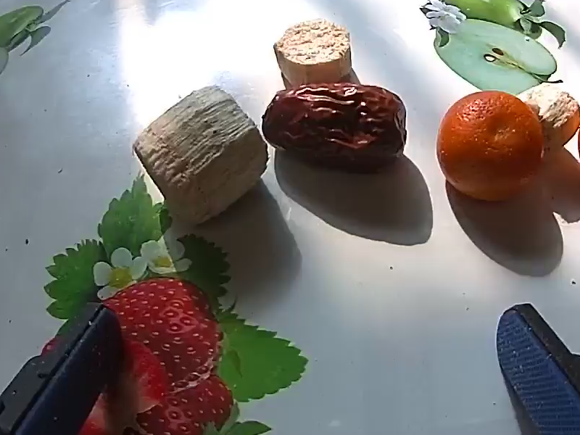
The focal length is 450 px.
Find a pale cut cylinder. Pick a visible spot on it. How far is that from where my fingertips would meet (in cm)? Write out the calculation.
Where the fingertips would meet: pixel (309, 293), depth ≈ 13.1 cm
Pale cut cylinder: pixel (201, 151), depth ≈ 11.3 cm
Ahead = object depth − fingertip depth = 11.3 − 13.1 = -1.8 cm
Right of the fingertips ≈ -2.8 cm
Down from the fingertips ≈ -4.1 cm
Distance = √(ahead² + right² + down²) = √((-1.8)² + (-2.8)² + (-4.1)²) = 5.3 cm
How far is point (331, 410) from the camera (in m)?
0.10
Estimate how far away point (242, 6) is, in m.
0.20
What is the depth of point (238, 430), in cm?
9.6
